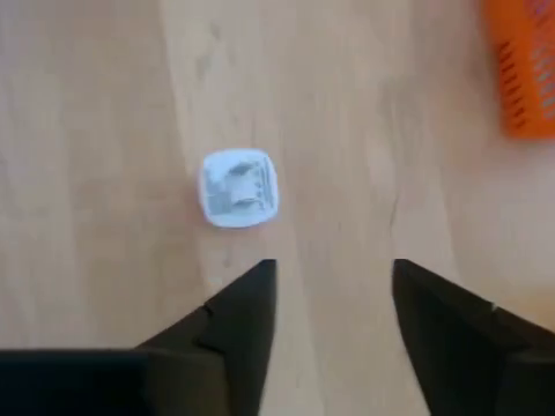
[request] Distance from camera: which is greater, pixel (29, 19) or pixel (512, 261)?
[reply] Comparing pixel (512, 261) and pixel (29, 19), the more distant object is pixel (512, 261).
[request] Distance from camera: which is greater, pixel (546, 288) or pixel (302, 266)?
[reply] Comparing pixel (302, 266) and pixel (546, 288), the more distant object is pixel (546, 288).
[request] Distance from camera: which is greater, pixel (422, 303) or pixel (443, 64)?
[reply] Comparing pixel (443, 64) and pixel (422, 303), the more distant object is pixel (443, 64).
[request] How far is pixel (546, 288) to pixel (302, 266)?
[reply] From pixel (546, 288) to pixel (302, 266) it is 6.6 in.
